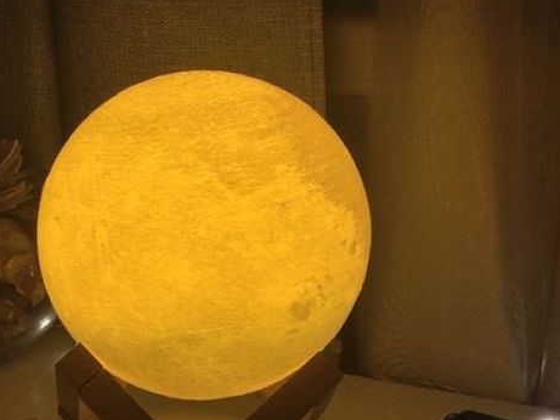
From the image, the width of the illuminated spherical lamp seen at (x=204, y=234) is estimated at 14.4 cm.
